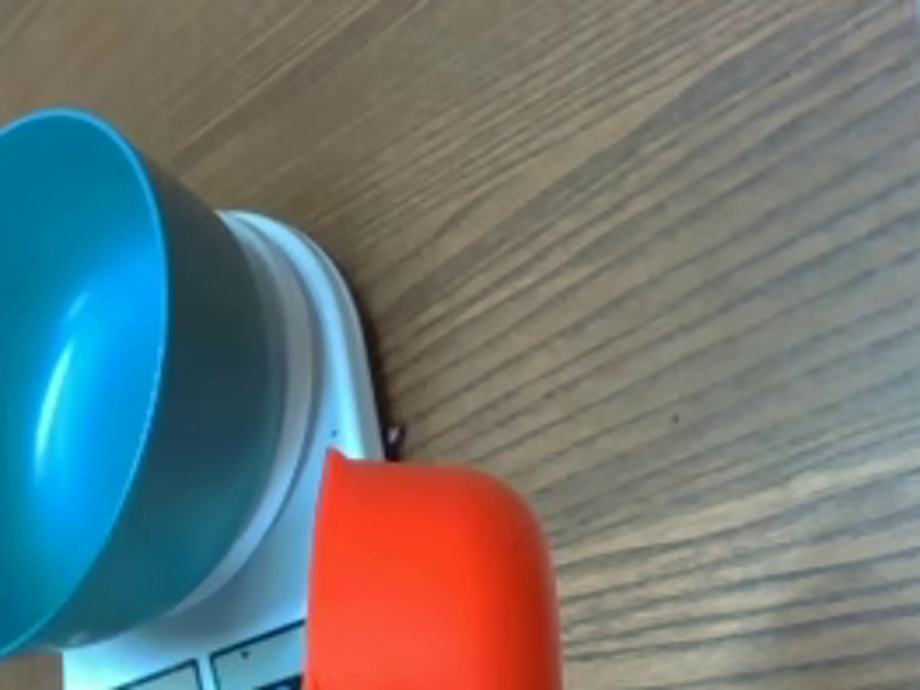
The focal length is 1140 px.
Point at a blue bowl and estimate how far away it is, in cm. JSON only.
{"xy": [68, 418], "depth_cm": 41.3}
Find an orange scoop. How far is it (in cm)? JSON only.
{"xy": [432, 670], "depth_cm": 12.1}
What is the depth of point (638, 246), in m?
0.319
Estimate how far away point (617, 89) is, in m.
0.334
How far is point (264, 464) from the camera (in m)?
0.335
